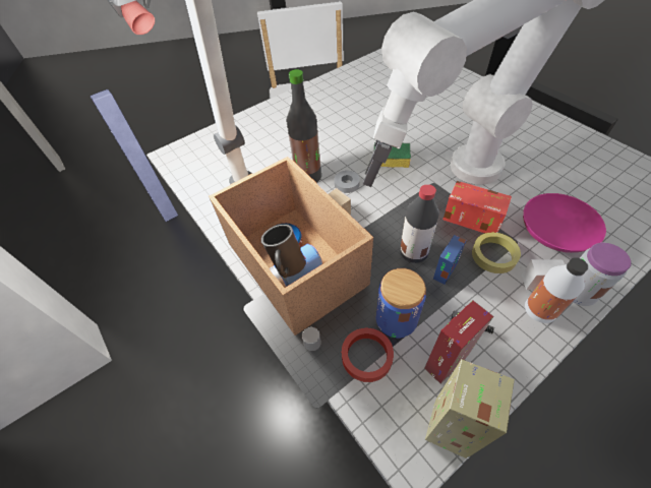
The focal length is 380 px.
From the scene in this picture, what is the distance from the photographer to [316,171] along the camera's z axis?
40.17 inches

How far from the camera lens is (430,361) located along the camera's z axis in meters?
0.683

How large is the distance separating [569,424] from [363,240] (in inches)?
52.63

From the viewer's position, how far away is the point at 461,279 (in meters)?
0.840

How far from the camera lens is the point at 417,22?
65.7 cm

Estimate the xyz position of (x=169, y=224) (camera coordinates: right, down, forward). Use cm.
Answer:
(-90.2, -11.5, 219.2)

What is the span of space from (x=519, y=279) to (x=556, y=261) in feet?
0.269

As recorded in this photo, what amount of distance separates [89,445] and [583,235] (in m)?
1.848

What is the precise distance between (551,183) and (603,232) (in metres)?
0.207

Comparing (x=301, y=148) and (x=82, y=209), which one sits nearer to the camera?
(x=301, y=148)

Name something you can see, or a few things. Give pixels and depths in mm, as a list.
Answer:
- jar (602, 271): 695 mm
- cup (141, 20): 1082 mm
- box (457, 341): 576 mm

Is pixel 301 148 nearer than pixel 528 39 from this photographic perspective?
No

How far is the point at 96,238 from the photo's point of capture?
2158 millimetres

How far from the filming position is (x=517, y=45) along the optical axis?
0.799m

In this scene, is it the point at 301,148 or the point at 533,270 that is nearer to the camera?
the point at 533,270

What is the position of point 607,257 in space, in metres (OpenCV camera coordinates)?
(0.522, 0.025, 0.701)

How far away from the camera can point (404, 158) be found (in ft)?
3.408

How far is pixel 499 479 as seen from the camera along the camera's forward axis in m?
1.359
